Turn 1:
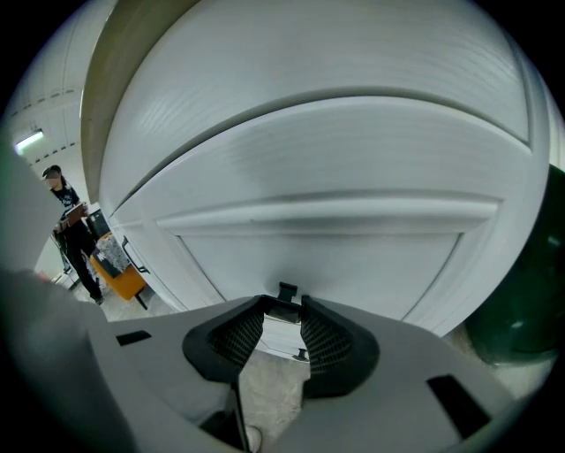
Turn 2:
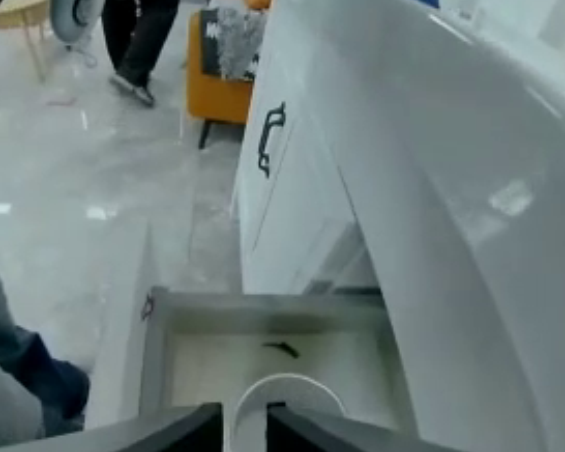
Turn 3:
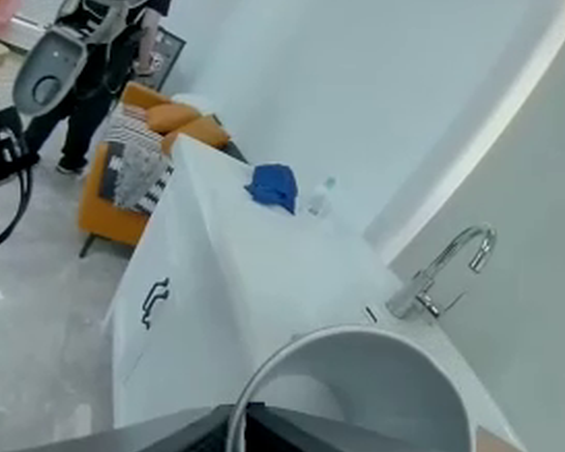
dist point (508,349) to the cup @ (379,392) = 28.3 inches
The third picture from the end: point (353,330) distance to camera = 2.1 inches
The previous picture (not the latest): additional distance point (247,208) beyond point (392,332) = 18.2 inches
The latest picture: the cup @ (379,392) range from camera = 4.7 inches
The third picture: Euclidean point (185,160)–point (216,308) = 15.6 inches
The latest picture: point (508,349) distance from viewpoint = 24.0 inches
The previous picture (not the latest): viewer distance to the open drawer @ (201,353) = 10.9 inches
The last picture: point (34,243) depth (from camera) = 43.2 inches
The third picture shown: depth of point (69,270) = 44.1 inches
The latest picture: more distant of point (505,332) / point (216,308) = point (505,332)
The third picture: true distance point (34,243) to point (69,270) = 8.4 inches
